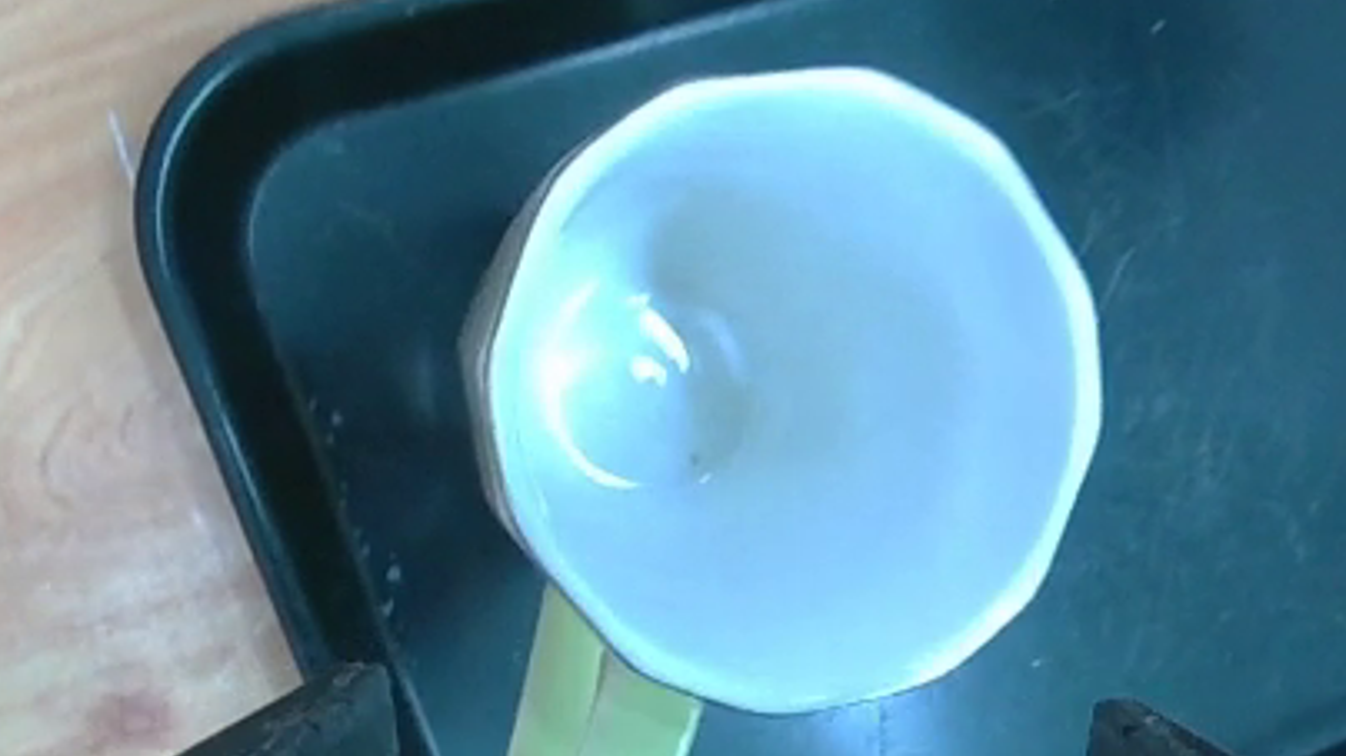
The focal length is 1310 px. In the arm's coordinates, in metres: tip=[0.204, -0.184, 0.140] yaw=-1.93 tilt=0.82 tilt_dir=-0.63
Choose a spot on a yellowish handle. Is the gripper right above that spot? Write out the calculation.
Yellowish handle: pixel (604, 734)
Going straight down, the gripper lands at: (691, 676)
Error right in the image ≈ -0.009 m
Error up in the image ≈ -0.010 m
Image right, in the arm's axes = (cos(yaw), sin(yaw)) = (cos(-1.93), sin(-1.93)) = (-0.352, -0.936)
Image up, in the arm's axes = (-sin(yaw), cos(yaw)) = (0.936, -0.352)
Move = error right × image right + error up × image up = -0.009 × (-0.352, -0.936) + (-0.010) × (0.936, -0.352) = (-0.006, 0.012) m
Target = tip + move = (0.204, -0.184) + (-0.006, 0.012) = (0.198, -0.172) m
Length of the move = √((-0.006)² + 0.012²) = 0.013 m
Lined up (within 0.02 m)? 0.013 < 0.02, so yes
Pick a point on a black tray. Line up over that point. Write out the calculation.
Black tray: pixel (1307, 34)
Going straight down, the gripper lands at: (691, 676)
Error right in the image ≈ 0.173 m
Error up in the image ≈ 0.130 m
Image right, in the arm's axes = (cos(yaw), sin(yaw)) = (cos(-1.93), sin(-1.93)) = (-0.352, -0.936)
Image up, in the arm's axes = (-sin(yaw), cos(yaw)) = (0.936, -0.352)
Move = error right × image right + error up × image up = 0.173 × (-0.352, -0.936) + 0.130 × (0.936, -0.352) = (0.061, -0.208) m
Target = tip + move = (0.204, -0.184) + (0.061, -0.208) = (0.265, -0.392) m
Length of the move = √(0.061² + (-0.208)²) = 0.217 m
Already lined up (within 0.02 m)? 0.217 ≥ 0.02, so no
